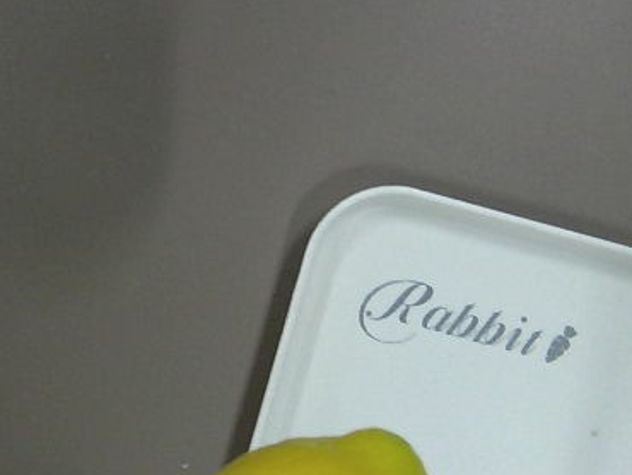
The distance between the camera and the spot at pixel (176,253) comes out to 315 mm.
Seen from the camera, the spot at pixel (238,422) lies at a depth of 323 mm.
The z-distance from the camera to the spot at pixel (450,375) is 332 mm.
